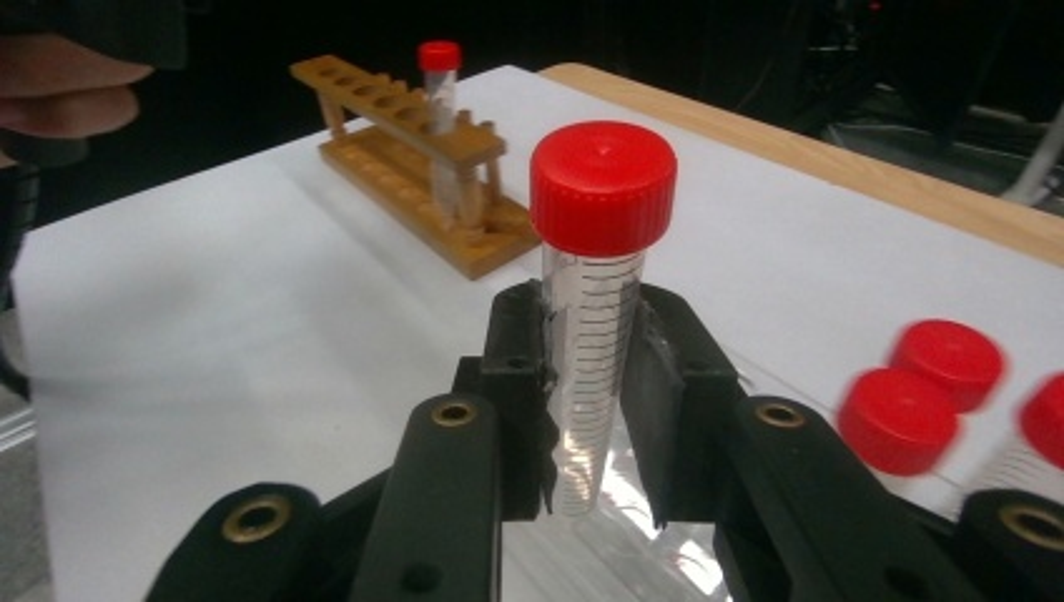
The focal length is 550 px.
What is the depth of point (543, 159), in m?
0.065
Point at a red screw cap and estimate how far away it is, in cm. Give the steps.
Pixel: (603, 161)
Edges: (534, 185), (674, 193)
Size in pixels = √((674 - 534)² + (193 - 185)²) = 140 px
Actual size ≈ 1.7 cm
Depth = focal length · actual size / size in pixels = 550 · 1.7 / 140 = 6.7 cm
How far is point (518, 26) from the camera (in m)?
1.445
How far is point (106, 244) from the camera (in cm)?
41.4
